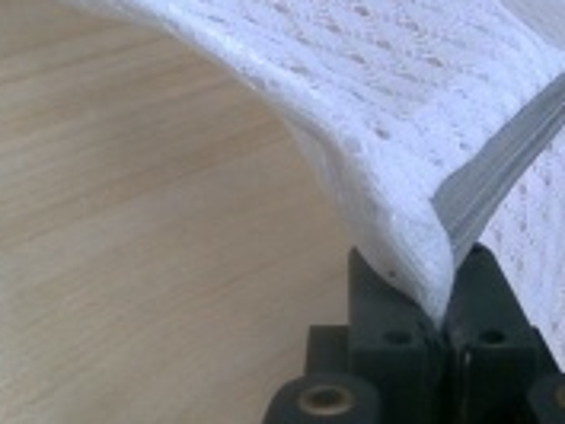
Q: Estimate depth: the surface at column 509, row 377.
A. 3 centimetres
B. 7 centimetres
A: B. 7 centimetres
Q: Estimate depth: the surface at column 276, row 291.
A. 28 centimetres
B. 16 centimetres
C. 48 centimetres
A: B. 16 centimetres
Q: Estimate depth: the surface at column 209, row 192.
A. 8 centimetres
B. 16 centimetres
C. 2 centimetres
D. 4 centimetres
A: B. 16 centimetres
